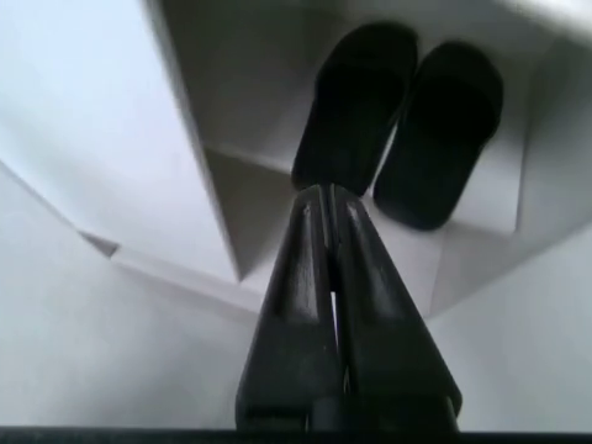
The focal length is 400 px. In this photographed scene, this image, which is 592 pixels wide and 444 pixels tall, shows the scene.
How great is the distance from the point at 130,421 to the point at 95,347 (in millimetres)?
154

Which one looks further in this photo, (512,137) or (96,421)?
(96,421)

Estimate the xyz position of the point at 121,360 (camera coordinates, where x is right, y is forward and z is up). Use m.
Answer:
(-0.323, 0.743, -0.257)

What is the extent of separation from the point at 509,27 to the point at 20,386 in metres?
0.938

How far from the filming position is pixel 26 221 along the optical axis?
89.8 cm

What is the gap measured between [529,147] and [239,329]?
545 mm

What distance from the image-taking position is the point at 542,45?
42.4 cm

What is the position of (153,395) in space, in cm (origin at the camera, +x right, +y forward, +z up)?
(-25.2, 71.1, -30.7)

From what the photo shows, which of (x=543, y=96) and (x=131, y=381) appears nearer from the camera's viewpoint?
(x=543, y=96)

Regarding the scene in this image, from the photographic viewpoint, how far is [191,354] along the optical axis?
2.444ft

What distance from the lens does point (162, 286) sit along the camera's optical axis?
801 millimetres

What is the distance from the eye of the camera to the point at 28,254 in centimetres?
85.8

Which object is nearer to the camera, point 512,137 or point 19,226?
point 512,137

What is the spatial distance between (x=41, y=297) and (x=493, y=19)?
89.9 cm

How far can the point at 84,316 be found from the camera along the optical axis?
0.786 meters

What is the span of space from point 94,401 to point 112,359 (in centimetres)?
7.4

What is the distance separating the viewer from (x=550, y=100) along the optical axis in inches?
15.50

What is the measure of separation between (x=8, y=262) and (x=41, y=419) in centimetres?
35.0

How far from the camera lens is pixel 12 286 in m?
0.823

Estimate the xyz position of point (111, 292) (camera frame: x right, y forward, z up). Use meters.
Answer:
(-0.371, 0.809, -0.143)

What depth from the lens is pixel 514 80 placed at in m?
0.462
